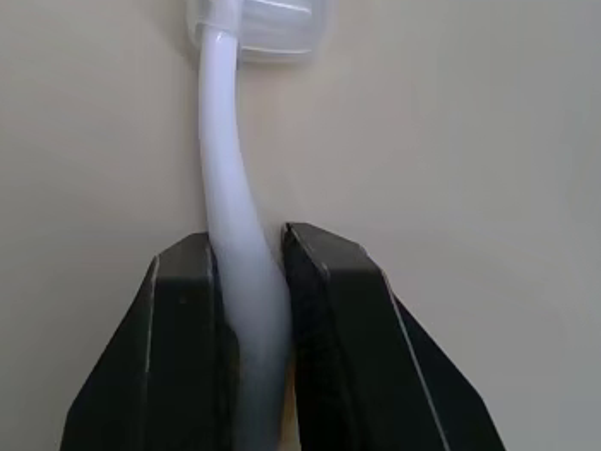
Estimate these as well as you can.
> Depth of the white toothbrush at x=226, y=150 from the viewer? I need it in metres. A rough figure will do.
0.10 metres
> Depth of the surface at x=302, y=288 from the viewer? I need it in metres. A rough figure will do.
0.08 metres
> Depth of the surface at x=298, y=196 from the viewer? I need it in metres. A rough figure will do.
0.11 metres
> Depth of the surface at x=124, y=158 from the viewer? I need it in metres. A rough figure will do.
0.11 metres
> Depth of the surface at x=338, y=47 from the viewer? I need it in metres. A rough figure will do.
0.12 metres
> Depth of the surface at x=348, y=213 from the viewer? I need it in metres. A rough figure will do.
0.11 metres
